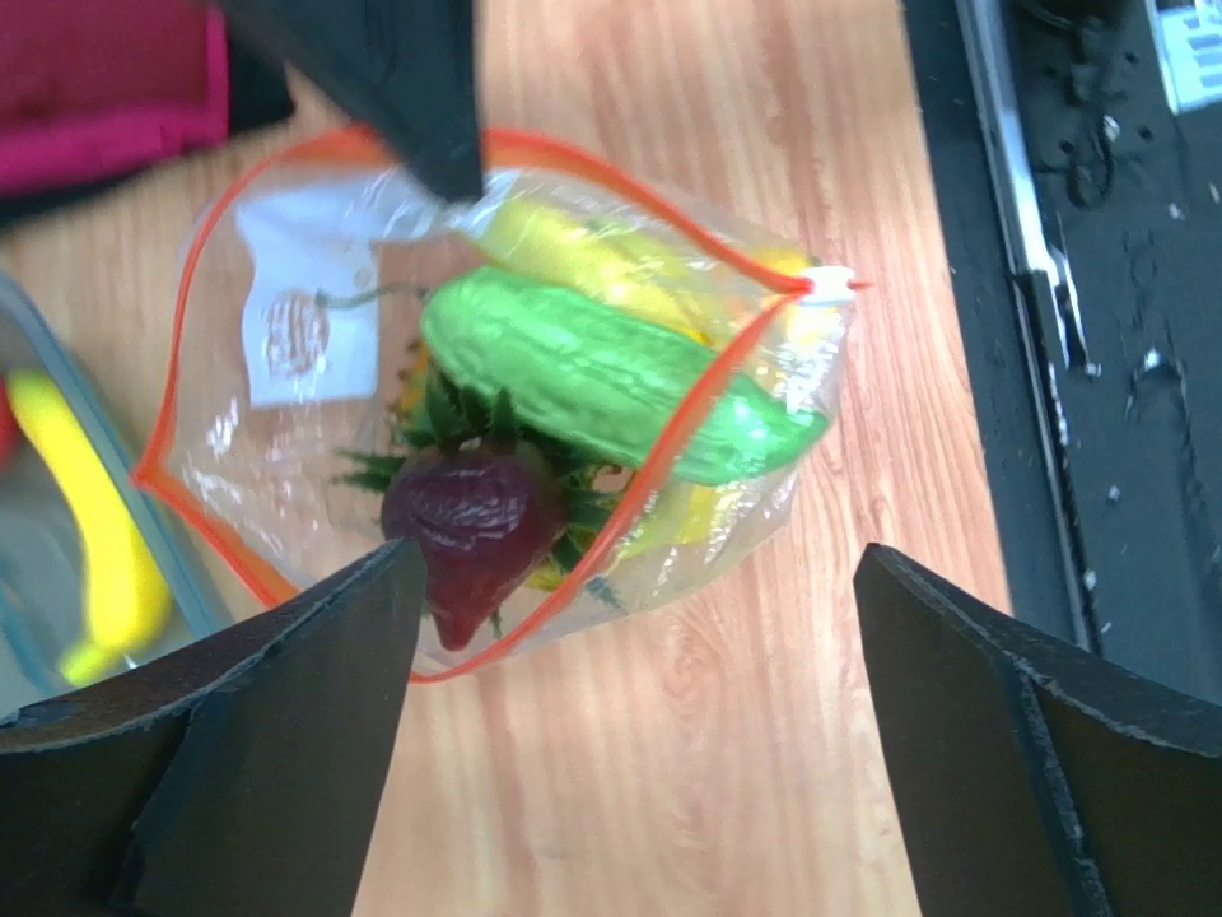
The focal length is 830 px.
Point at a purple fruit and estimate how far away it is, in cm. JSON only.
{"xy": [470, 517], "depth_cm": 22.1}
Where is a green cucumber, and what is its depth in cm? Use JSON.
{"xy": [605, 373], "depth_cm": 23.6}
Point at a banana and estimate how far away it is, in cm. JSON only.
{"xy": [106, 545], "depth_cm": 39.2}
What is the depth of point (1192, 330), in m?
0.41
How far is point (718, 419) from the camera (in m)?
0.24
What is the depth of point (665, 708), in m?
0.42
